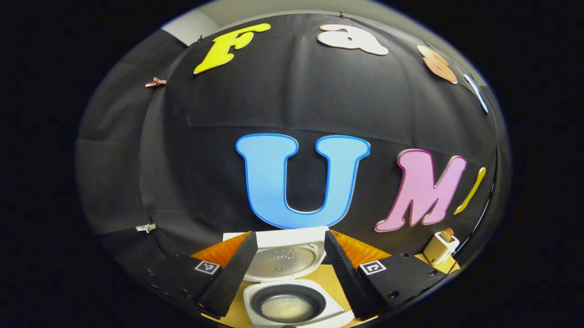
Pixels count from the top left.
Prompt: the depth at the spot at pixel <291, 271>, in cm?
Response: 28.2

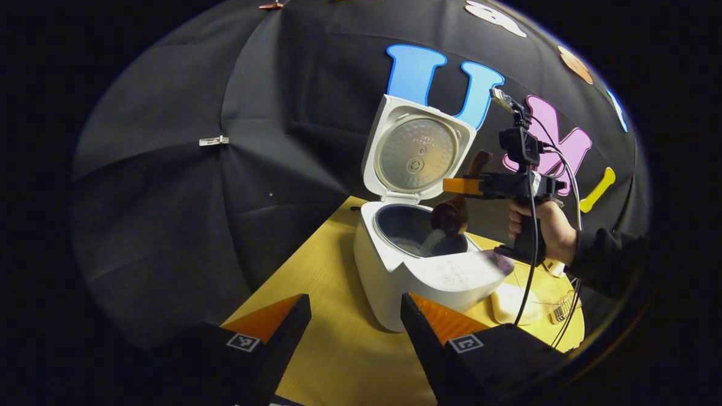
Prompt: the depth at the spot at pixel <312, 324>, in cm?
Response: 25.9

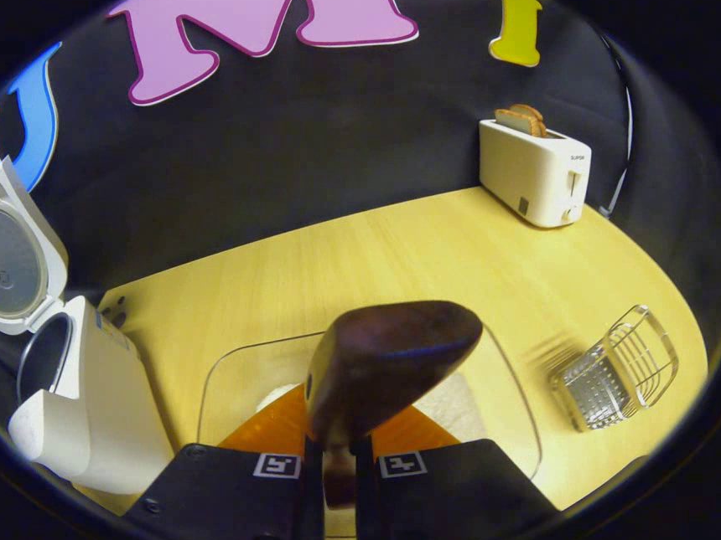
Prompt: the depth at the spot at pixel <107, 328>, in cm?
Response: 21.8

